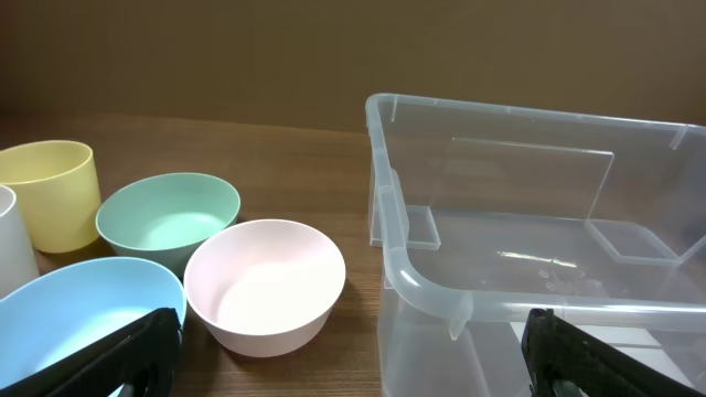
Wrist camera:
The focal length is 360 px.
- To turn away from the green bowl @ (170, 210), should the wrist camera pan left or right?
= right
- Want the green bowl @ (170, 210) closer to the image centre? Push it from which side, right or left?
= left
